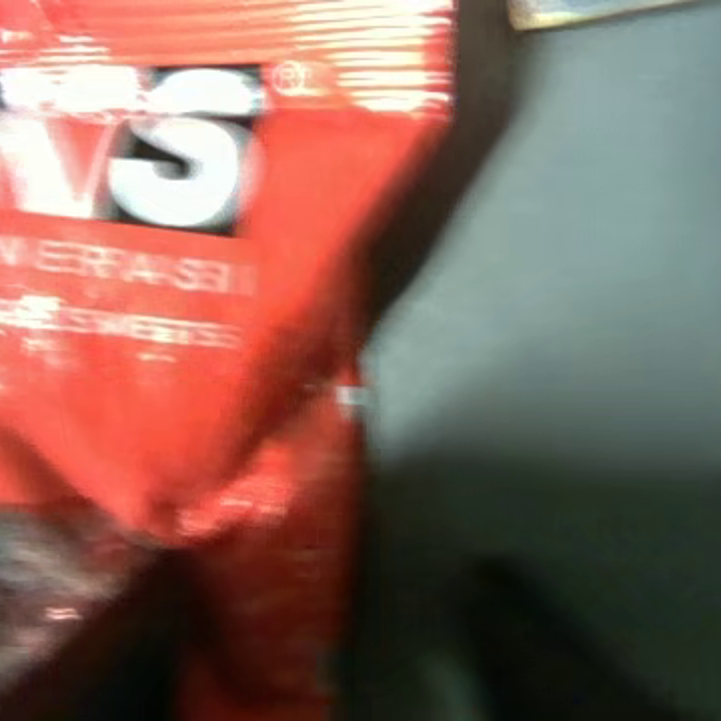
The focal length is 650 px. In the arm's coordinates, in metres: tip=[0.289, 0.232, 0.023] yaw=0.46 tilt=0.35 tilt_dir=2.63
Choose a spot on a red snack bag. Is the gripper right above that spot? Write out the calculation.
Red snack bag: at (29, 211)
Where the gripper would land: (316, 591)
Error right in the image ≈ -0.040 m
Error up in the image ≈ 0.054 m
Image right, in the arm's axes = (cos(yaw), sin(yaw)) = (cos(0.46), sin(0.46)) = (0.896, 0.444)
Image up, in the arm's axes = (-sin(yaw), cos(yaw)) = (-0.444, 0.896)
Move = error right · image right + error up · image up = -0.040 · (0.896, 0.444) + 0.054 · (-0.444, 0.896) = (-0.060, 0.031) m
Target = tip + move = (0.289, 0.232) + (-0.060, 0.031) = (0.229, 0.263) m
Length of the move = √((-0.060)² + 0.031²) = 0.068 m
Lined up (within 0.02 m)? 0.068 ≥ 0.02, so no
